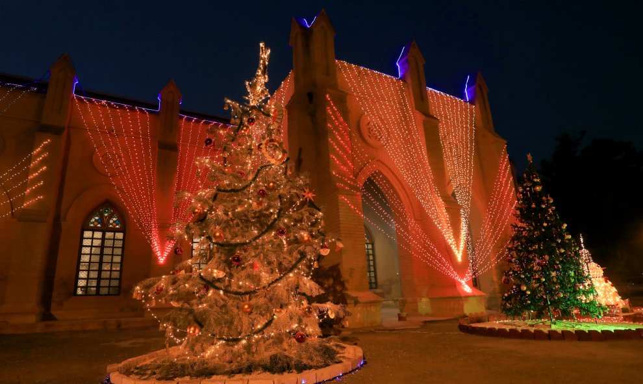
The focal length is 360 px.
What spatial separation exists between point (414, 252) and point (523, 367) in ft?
32.9

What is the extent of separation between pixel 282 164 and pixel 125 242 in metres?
11.7

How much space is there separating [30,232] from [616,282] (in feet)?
106

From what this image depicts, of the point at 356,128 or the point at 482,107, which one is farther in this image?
the point at 482,107

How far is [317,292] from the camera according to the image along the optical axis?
5.52 meters

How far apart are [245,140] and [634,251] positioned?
27960 mm

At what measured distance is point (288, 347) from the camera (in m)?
5.18

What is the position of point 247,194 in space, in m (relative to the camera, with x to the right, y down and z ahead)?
(-1.17, 0.04, 5.73)

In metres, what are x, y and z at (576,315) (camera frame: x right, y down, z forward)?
(7.57, 3.66, 10.76)

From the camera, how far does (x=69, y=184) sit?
14438 mm

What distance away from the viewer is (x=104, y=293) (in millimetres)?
14266

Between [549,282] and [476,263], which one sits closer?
[549,282]

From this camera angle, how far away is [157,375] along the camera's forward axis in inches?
179

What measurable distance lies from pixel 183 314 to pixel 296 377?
6.09 feet

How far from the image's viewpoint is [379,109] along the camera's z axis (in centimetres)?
1566

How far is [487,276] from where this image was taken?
16781mm

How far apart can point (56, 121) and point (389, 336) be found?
47.1 feet

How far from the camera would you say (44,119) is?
13.8 m

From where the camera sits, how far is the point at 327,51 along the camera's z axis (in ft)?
45.9

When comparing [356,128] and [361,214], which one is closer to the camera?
[361,214]

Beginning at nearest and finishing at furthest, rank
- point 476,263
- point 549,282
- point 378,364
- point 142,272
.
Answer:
point 378,364 < point 549,282 < point 142,272 < point 476,263

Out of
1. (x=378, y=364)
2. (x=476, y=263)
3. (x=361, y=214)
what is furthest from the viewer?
(x=476, y=263)

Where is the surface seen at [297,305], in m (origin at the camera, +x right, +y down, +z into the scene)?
(-0.35, 1.67, 5.35)
